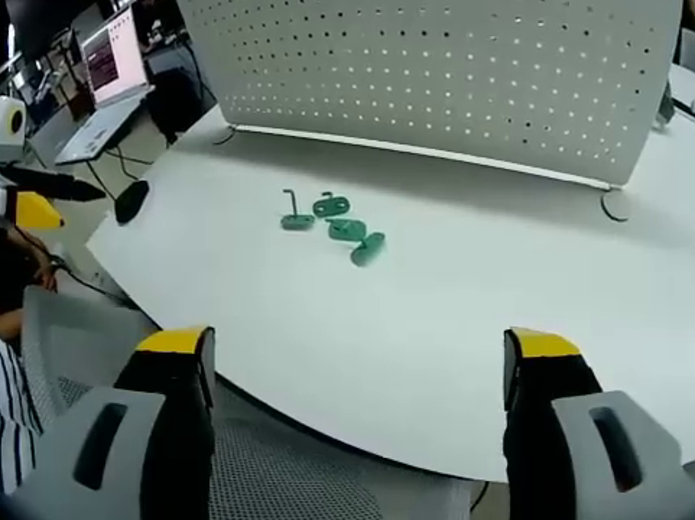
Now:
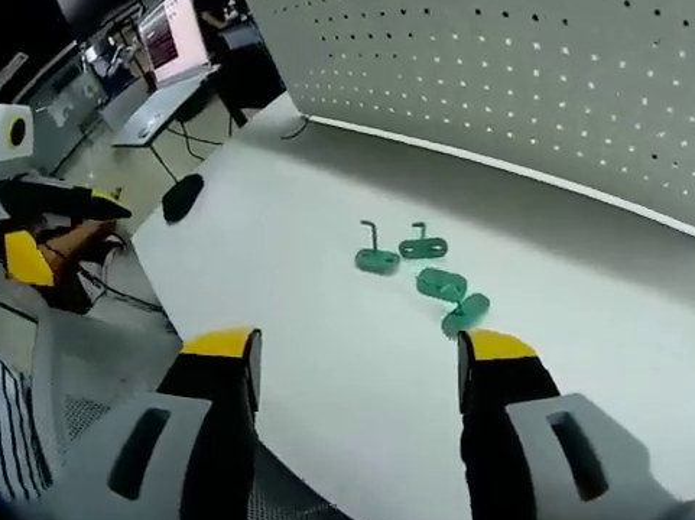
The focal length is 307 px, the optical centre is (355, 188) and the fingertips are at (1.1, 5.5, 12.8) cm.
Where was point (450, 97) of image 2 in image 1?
[362, 98]
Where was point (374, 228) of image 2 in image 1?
[293, 195]
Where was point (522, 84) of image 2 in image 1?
[417, 83]
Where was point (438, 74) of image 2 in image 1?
[349, 81]
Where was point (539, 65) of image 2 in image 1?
[432, 68]
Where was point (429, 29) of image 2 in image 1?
[341, 47]
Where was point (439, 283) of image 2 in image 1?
[346, 229]
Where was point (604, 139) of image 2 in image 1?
[486, 117]
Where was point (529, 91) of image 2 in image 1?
[422, 88]
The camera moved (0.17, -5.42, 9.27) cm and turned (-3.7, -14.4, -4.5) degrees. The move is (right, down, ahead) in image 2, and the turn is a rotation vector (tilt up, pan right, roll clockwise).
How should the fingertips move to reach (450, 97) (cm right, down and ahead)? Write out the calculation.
Match in image 1: (362, 98)
Lens distortion: too large to triangulate
Depth by eye ≈ 30.6 cm
Right of the camera ≈ 10.1 cm
Down from the camera ≈ -9.7 cm
From the fingertips = (right, down, depth) − fingertips = (10.1, -9.7, 30.6) − (1.1, 5.5, 12.8) = (9.0, -15.2, 17.8) cm
Between the fingers? no
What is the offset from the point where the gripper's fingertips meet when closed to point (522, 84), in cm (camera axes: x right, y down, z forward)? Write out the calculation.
Match in image 1: (417, 83)
Lens distortion: too large to triangulate
Depth by eye ≈ 23.7 cm
Right of the camera ≈ 15.2 cm
Down from the camera ≈ -9.5 cm
From the fingertips = (right, down, depth) − fingertips = (15.2, -9.5, 23.7) − (1.1, 5.5, 12.8) = (14.1, -15.0, 10.9) cm
Between the fingers? no
